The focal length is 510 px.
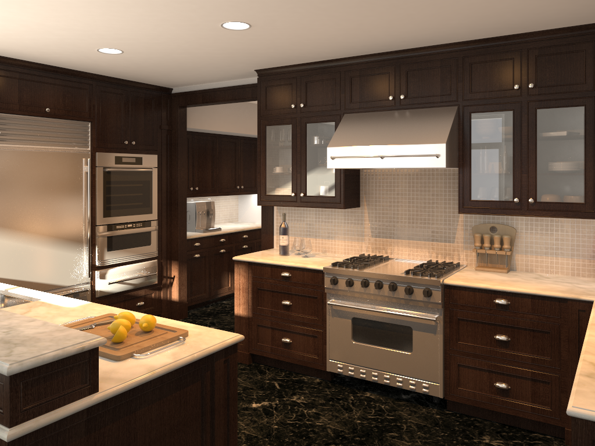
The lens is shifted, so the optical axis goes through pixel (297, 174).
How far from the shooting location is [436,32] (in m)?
3.48

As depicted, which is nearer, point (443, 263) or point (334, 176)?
point (443, 263)

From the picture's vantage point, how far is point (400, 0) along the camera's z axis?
2849mm

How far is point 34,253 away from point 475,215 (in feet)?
12.1

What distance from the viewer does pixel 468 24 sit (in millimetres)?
3302

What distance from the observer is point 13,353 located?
59.9 inches

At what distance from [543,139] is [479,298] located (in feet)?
3.77

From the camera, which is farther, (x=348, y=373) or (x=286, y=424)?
(x=348, y=373)

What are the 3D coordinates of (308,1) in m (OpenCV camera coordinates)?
(0.06, -0.97, 2.86)

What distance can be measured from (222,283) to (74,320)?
13.2 ft

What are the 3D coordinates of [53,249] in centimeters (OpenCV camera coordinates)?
(-217, 67, 456)

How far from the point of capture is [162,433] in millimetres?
1950

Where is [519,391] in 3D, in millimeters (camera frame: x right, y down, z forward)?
(1408, 1376, 3249)

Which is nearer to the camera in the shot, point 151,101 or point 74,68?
point 74,68

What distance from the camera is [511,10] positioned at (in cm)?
301

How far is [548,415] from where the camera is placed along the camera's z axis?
124 inches

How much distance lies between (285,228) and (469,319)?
1.73 meters

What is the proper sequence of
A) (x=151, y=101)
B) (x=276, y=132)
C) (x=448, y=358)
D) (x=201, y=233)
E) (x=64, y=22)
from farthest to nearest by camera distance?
1. (x=201, y=233)
2. (x=151, y=101)
3. (x=276, y=132)
4. (x=448, y=358)
5. (x=64, y=22)

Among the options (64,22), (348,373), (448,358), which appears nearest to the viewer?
(64,22)

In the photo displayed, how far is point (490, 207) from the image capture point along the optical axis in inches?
143

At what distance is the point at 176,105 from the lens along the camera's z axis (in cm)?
571

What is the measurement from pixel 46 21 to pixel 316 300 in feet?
8.99

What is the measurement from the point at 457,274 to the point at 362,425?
48.1 inches
